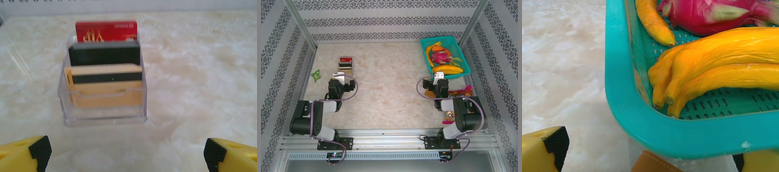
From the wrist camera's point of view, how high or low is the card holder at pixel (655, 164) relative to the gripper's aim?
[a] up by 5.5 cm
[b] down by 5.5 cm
b

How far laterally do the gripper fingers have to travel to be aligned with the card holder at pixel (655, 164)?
Right by 0.5 cm

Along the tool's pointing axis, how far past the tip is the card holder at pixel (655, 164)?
2.1 cm

